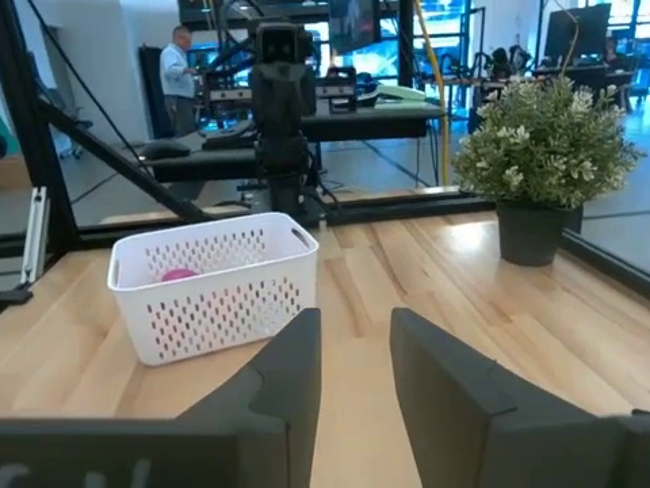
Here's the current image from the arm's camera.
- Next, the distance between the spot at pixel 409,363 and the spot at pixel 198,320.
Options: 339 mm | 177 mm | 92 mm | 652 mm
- 339 mm
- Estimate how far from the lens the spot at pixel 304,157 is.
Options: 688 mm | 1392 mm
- 688 mm
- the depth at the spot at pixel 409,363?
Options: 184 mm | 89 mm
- 89 mm
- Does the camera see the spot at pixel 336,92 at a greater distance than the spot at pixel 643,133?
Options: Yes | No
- No
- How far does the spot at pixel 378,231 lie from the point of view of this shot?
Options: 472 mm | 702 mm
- 702 mm
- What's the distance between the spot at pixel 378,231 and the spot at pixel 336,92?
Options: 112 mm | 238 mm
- 238 mm
